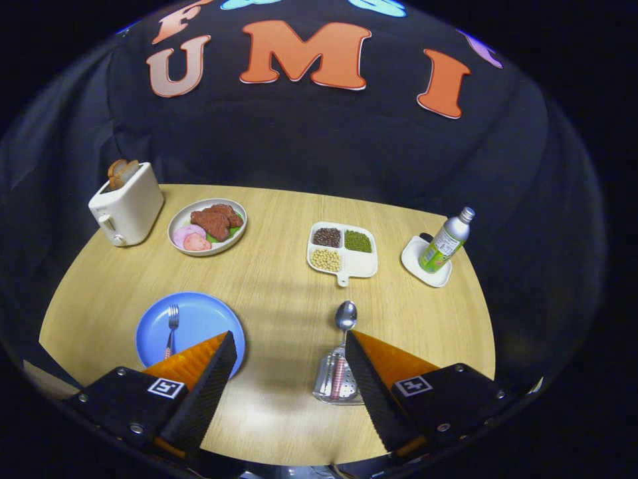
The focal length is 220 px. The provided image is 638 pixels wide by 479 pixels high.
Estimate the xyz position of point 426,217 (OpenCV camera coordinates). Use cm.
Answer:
(34.5, -8.1, 63.5)

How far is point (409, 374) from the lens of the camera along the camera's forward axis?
0.258 feet

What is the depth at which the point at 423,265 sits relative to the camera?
0.456 metres

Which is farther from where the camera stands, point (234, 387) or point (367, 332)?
point (367, 332)

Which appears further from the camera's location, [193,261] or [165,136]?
[165,136]

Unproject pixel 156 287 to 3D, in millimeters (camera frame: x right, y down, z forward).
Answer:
(-320, 107, 336)

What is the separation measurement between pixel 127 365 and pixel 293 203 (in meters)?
0.594

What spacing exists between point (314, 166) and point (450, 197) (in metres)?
0.498

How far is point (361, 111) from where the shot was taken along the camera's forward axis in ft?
1.643

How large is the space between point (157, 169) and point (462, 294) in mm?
1180

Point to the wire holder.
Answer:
(334, 380)

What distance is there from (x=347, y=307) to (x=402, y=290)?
163 millimetres

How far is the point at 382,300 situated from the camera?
39.3 centimetres

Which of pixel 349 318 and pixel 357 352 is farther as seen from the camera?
pixel 349 318

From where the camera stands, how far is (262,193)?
61.9cm

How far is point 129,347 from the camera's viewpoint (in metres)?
0.223

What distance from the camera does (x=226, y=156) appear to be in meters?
0.650

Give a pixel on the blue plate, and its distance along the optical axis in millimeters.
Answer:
(191, 323), 295 millimeters

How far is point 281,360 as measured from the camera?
11.22 inches
